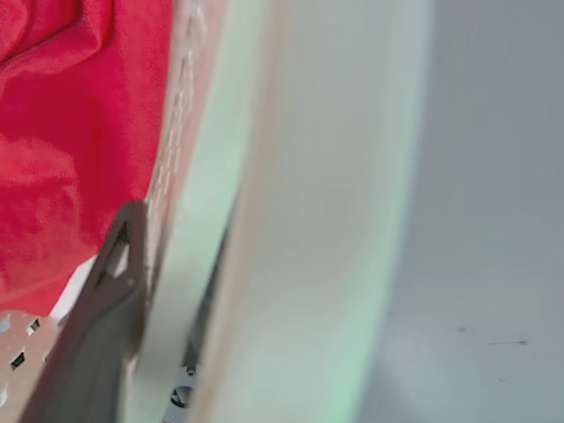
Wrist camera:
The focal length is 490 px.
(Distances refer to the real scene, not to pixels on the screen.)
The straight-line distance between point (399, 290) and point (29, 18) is 40.9 cm.
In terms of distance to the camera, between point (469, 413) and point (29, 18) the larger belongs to point (469, 413).
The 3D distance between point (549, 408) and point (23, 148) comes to 59.2 cm.
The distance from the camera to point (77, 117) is 16.2 cm.
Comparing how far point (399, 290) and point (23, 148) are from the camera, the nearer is point (23, 148).
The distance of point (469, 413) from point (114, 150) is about 52.0 cm.
